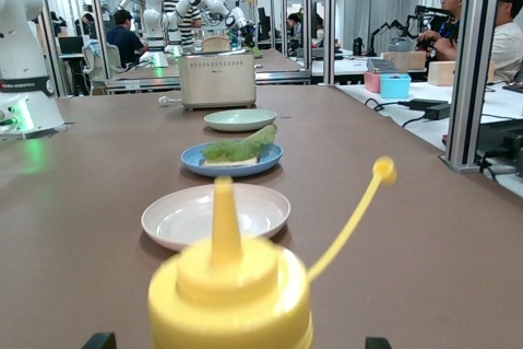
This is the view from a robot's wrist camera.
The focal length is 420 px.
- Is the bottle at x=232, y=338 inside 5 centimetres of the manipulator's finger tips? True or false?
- True.
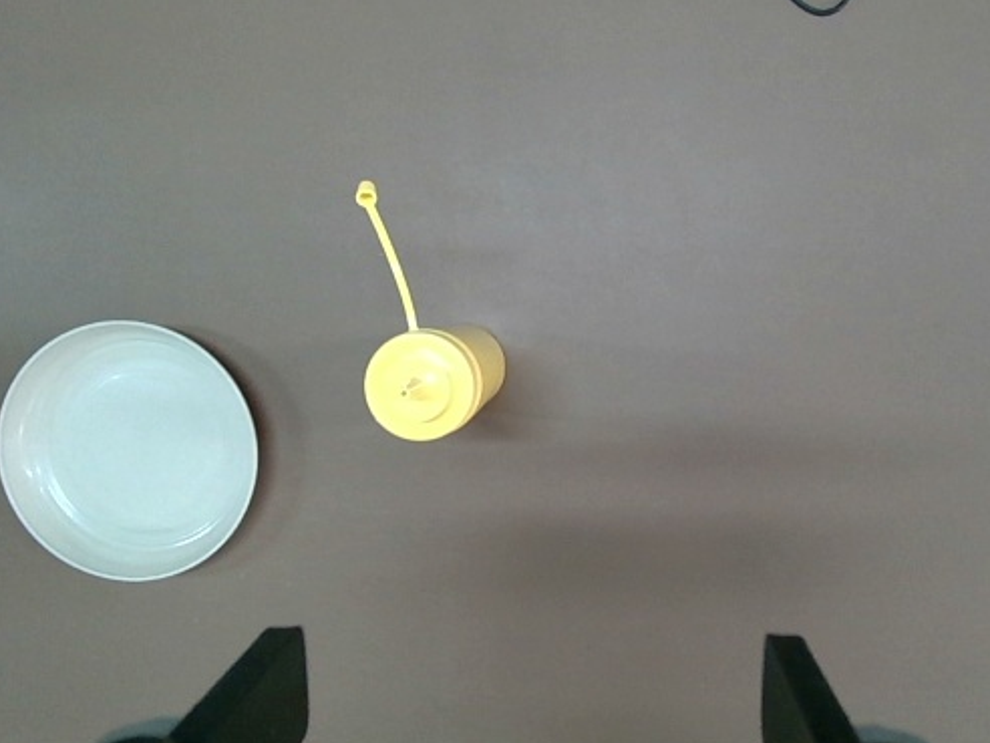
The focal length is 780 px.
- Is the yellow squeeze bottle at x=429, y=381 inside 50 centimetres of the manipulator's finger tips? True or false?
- True.
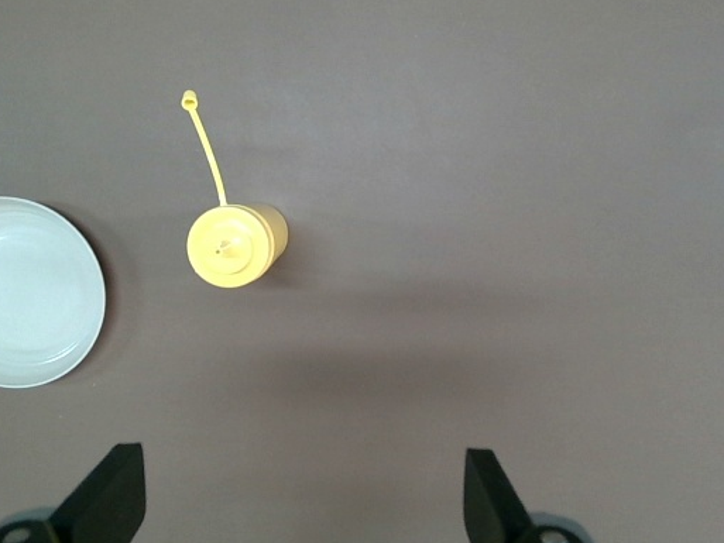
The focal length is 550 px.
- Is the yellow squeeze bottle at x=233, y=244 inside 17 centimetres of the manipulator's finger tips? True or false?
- False.
